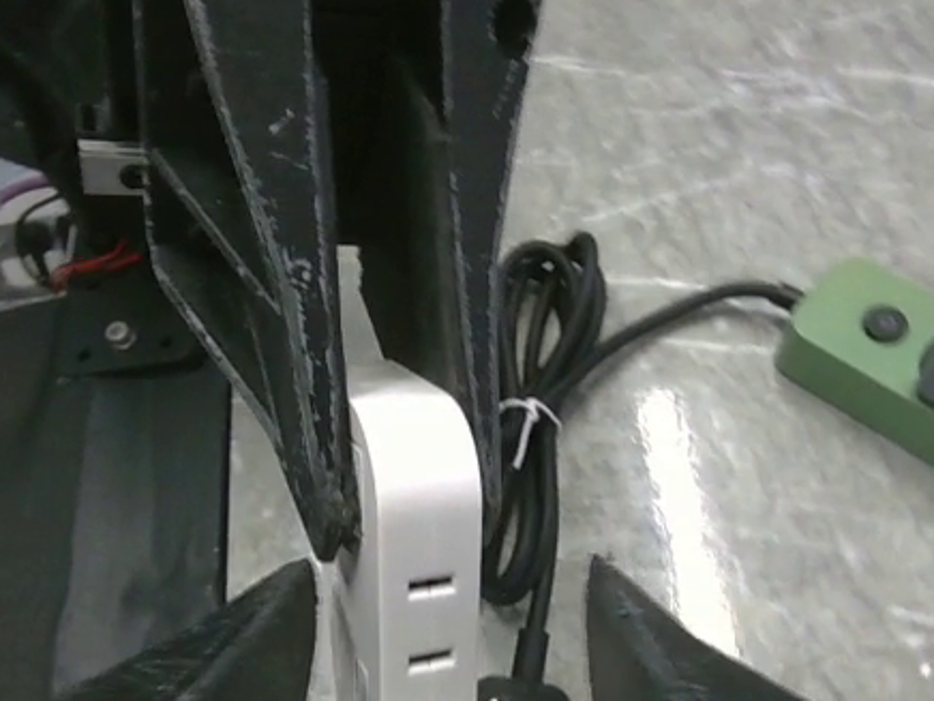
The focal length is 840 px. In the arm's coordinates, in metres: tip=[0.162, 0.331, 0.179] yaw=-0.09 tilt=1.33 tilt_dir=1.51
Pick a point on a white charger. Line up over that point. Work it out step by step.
White charger: pixel (405, 588)
Going straight down, the gripper lands at: (446, 581)
Gap right in the picture ≈ -0.002 m
Gap up in the picture ≈ -0.008 m
Picture right, in the arm's axes = (cos(yaw), sin(yaw)) = (cos(-0.09), sin(-0.09)) = (0.996, -0.090)
Picture up, in the arm's axes = (-sin(yaw), cos(yaw)) = (0.090, 0.996)
Move = gap right · picture right + gap up · picture up = -0.002 · (0.996, -0.090) + (-0.008) · (0.090, 0.996) = (-0.003, -0.008) m
Target = tip + move = (0.162, 0.331) + (-0.003, -0.008) = (0.159, 0.323) m
Length of the move = √((-0.003)² + (-0.008)²) = 0.009 m
Lined up already (within 0.02 m)? 0.009 < 0.02, so yes
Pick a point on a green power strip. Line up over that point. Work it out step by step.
Green power strip: pixel (853, 352)
Going straight down, the gripper lands at: (446, 581)
Gap right in the picture ≈ 0.126 m
Gap up in the picture ≈ 0.132 m
Picture right, in the arm's axes = (cos(yaw), sin(yaw)) = (cos(-0.09), sin(-0.09)) = (0.996, -0.090)
Picture up, in the arm's axes = (-sin(yaw), cos(yaw)) = (0.090, 0.996)
Move = gap right · picture right + gap up · picture up = 0.126 · (0.996, -0.090) + 0.132 · (0.090, 0.996) = (0.137, 0.120) m
Target = tip + move = (0.162, 0.331) + (0.137, 0.120) = (0.299, 0.451) m
Length of the move = √(0.137² + 0.120²) = 0.182 m
Lined up already (within 0.02 m)? 0.182 ≥ 0.02, so no
